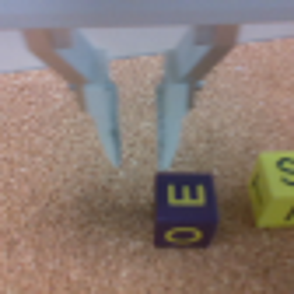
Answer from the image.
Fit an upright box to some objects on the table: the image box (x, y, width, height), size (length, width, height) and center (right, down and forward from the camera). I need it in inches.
- purple letter cube: [154, 172, 63, 76], [1.4, 1.3, 1.4], [0.9, 1.6, 9.0] in

